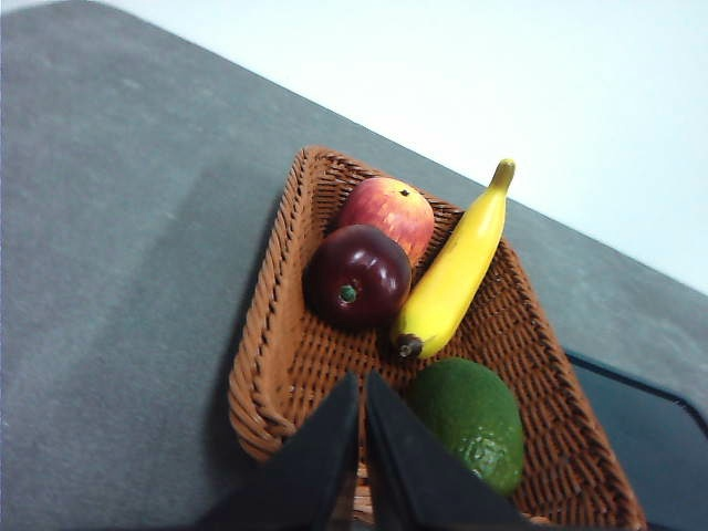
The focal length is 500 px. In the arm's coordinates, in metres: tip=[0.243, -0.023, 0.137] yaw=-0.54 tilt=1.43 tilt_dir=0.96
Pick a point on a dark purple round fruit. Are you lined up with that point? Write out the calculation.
Dark purple round fruit: pixel (356, 278)
Where the gripper would land if lowered vertically: below the picture
Offset right in the picture ≈ 0.025 m
Offset up in the picture ≈ 0.158 m
Picture right, in the arm's axes = (cos(yaw), sin(yaw)) = (cos(-0.54), sin(-0.54)) = (0.858, -0.514)
Picture up, in the arm's axes = (-sin(yaw), cos(yaw)) = (0.514, 0.858)
Move = offset right × picture right + offset up × picture up = 0.025 × (0.858, -0.514) + 0.158 × (0.514, 0.858) = (0.103, 0.123) m
Target = tip + move = (0.243, -0.023) + (0.103, 0.123) = (0.346, 0.100) m
Distance to move = √(0.103² + 0.123²) = 0.160 m
Lined up (within 0.02 m)? 0.160 ≥ 0.02, so no
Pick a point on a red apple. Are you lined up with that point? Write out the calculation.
Red apple: pixel (389, 214)
Where the gripper would land if lowered vertically: below the picture
Offset right in the picture ≈ 0.039 m
Offset up in the picture ≈ 0.223 m
Picture right, in the arm's axes = (cos(yaw), sin(yaw)) = (cos(-0.54), sin(-0.54)) = (0.858, -0.514)
Picture up, in the arm's axes = (-sin(yaw), cos(yaw)) = (0.514, 0.858)
Move = offset right × picture right + offset up × picture up = 0.039 × (0.858, -0.514) + 0.223 × (0.514, 0.858) = (0.148, 0.171) m
Target = tip + move = (0.243, -0.023) + (0.148, 0.171) = (0.391, 0.148) m
Distance to move = √(0.148² + 0.171²) = 0.226 m
Lined up (within 0.02 m)? 0.226 ≥ 0.02, so no
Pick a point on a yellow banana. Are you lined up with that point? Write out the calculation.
Yellow banana: pixel (456, 271)
Where the gripper would land if lowered vertically: below the picture
Offset right in the picture ≈ 0.099 m
Offset up in the picture ≈ 0.212 m
Picture right, in the arm's axes = (cos(yaw), sin(yaw)) = (cos(-0.54), sin(-0.54)) = (0.858, -0.514)
Picture up, in the arm's axes = (-sin(yaw), cos(yaw)) = (0.514, 0.858)
Move = offset right × picture right + offset up × picture up = 0.099 × (0.858, -0.514) + 0.212 × (0.514, 0.858) = (0.194, 0.131) m
Target = tip + move = (0.243, -0.023) + (0.194, 0.131) = (0.437, 0.108) m
Distance to move = √(0.194² + 0.131²) = 0.234 m
Lined up (within 0.02 m)? 0.234 ≥ 0.02, so no
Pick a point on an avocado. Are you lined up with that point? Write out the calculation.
Avocado: pixel (475, 420)
Where the gripper would land if lowered vertically: below the picture
Offset right in the picture ≈ 0.087 m
Offset up in the picture ≈ 0.075 m
Picture right, in the arm's axes = (cos(yaw), sin(yaw)) = (cos(-0.54), sin(-0.54)) = (0.858, -0.514)
Picture up, in the arm's axes = (-sin(yaw), cos(yaw)) = (0.514, 0.858)
Move = offset right × picture right + offset up × picture up = 0.087 × (0.858, -0.514) + 0.075 × (0.514, 0.858) = (0.113, 0.020) m
Target = tip + move = (0.243, -0.023) + (0.113, 0.020) = (0.356, -0.003) m
Distance to move = √(0.113² + 0.020²) = 0.115 m
Lined up (within 0.02 m)? 0.115 ≥ 0.02, so no
